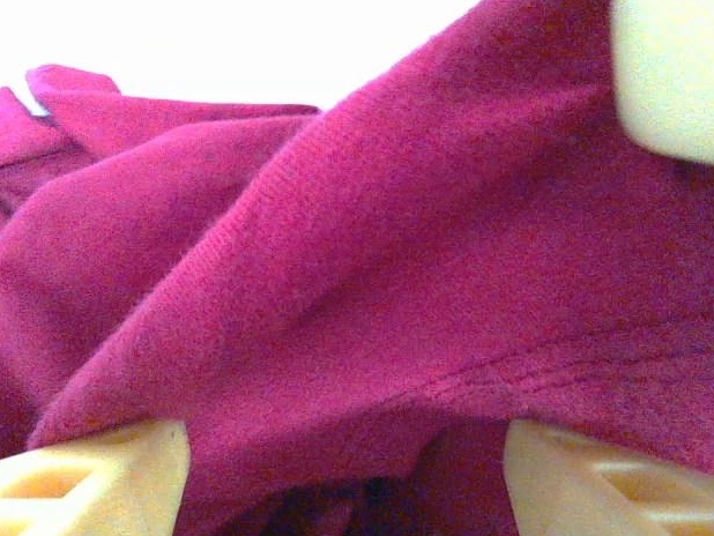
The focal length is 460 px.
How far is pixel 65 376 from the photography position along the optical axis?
12.8cm

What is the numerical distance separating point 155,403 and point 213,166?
9.0 cm

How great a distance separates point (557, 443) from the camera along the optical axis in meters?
0.08

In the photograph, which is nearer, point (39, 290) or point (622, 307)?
point (622, 307)

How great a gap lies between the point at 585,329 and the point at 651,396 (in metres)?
0.01

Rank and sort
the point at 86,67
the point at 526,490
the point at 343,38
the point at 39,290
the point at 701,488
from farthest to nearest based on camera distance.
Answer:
the point at 343,38, the point at 86,67, the point at 39,290, the point at 526,490, the point at 701,488

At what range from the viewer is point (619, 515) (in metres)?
0.06

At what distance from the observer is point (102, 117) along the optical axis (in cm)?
17.5

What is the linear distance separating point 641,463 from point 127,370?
0.08 m

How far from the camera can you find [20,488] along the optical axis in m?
0.07

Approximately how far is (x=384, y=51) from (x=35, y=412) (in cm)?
24.1

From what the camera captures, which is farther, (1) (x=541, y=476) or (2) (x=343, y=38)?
(2) (x=343, y=38)

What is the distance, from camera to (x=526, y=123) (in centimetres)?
7.3

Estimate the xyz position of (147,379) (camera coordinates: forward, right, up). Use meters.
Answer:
(0.072, -0.034, -0.018)

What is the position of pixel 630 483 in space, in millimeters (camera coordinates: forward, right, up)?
(72, 43, -34)

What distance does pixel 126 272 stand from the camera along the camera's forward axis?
14.0cm

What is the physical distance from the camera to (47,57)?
229 mm

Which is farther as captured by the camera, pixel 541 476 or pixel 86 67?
pixel 86 67

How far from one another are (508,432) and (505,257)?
0.04 m

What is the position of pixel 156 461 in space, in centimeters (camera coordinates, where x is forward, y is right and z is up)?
(7.9, -3.5, -3.4)

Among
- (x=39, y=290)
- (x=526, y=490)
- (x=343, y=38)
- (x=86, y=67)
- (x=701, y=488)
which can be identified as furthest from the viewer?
(x=343, y=38)

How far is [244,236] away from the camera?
0.07 metres

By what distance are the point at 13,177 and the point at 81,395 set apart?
143 millimetres
